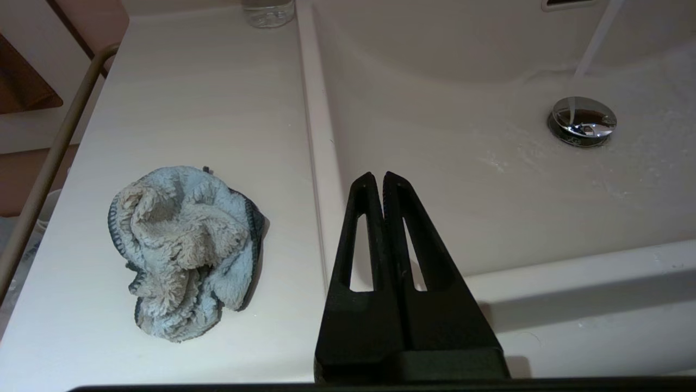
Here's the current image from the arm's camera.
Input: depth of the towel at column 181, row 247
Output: 208 millimetres, roughly.
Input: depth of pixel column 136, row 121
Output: 363 millimetres, roughly.
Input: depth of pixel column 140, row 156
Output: 333 millimetres, roughly.
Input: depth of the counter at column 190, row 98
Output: 385 millimetres, roughly.
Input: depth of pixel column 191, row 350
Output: 223 millimetres, roughly.
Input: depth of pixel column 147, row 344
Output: 227 millimetres, roughly.
